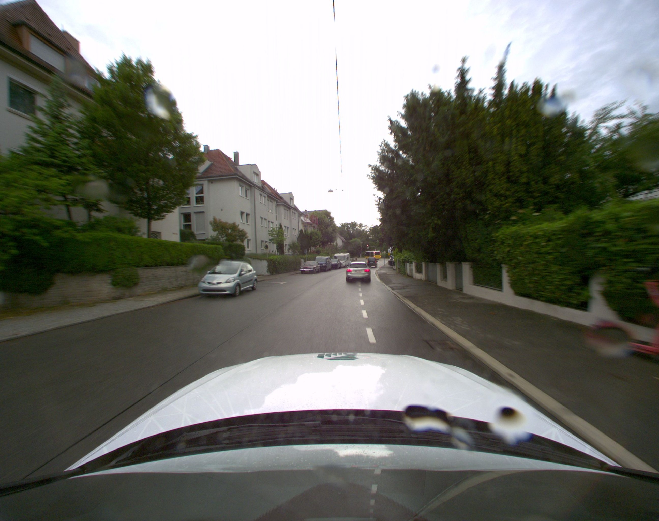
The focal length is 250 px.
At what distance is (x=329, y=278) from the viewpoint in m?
21.4

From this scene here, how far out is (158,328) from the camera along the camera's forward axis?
5.64 meters

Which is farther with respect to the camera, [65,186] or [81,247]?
[81,247]

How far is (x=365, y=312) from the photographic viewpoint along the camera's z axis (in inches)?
287

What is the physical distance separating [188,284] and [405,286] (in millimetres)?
11844

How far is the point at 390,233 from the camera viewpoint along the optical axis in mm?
12177

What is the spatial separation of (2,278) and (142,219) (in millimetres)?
6542

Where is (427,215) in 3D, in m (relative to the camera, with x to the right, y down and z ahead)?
(3.44, -1.60, 9.13)

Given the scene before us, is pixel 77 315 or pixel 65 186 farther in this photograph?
pixel 65 186

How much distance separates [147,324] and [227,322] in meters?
1.93

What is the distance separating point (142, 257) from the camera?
407 inches

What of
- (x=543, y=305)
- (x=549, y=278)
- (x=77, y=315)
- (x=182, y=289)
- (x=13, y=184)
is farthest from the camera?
(x=182, y=289)

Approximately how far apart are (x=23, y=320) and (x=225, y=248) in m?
13.1

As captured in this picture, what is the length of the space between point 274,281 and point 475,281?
13.2 metres

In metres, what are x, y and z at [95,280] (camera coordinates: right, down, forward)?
(-8.90, 0.80, 9.18)

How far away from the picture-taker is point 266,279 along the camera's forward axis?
18996mm

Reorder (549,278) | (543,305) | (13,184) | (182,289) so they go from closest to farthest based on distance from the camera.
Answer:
(549,278) → (543,305) → (13,184) → (182,289)

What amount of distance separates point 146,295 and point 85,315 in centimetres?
331

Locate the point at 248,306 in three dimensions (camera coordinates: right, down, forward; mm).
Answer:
(-2934, 1589, 8410)

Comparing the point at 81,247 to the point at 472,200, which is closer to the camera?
the point at 472,200

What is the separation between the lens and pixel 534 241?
19.1 feet

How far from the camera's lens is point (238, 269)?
11.3 m

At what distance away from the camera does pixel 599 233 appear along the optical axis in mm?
4239
